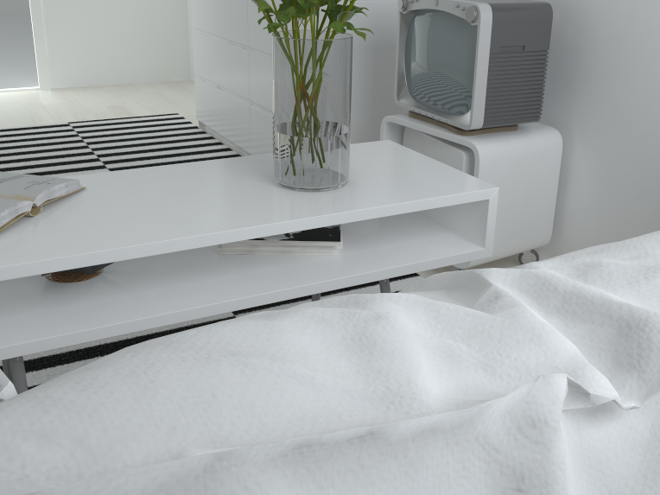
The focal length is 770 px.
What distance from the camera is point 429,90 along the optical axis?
2310mm

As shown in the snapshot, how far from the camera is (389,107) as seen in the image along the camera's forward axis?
289 centimetres

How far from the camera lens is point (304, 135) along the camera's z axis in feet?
5.00

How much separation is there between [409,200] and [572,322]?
1207 millimetres

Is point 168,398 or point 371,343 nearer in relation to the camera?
point 168,398

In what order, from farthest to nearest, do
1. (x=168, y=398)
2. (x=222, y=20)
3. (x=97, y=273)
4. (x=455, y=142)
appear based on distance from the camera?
(x=222, y=20) → (x=455, y=142) → (x=97, y=273) → (x=168, y=398)

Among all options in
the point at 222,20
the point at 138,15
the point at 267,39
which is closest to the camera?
the point at 267,39

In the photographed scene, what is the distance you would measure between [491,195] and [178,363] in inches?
57.0

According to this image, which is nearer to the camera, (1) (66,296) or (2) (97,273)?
(1) (66,296)

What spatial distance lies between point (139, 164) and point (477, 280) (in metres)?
3.36

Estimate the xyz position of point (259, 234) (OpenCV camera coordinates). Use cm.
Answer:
(-13, -2, 139)

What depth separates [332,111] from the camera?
4.97ft

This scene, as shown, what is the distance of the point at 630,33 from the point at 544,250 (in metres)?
0.76

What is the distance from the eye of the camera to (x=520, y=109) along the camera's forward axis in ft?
7.20

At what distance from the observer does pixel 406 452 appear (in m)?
0.25

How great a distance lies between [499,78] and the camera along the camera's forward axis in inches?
83.4

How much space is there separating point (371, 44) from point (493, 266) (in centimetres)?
92

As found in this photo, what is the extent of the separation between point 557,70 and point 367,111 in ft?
2.50

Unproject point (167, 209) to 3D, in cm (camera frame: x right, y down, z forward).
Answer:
(-31, -7, 146)

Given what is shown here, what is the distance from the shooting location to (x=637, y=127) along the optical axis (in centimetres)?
210

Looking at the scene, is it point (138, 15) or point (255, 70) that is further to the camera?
point (138, 15)

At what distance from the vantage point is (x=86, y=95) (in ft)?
16.5

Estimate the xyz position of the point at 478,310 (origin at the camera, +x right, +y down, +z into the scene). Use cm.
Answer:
(7, 3, 34)
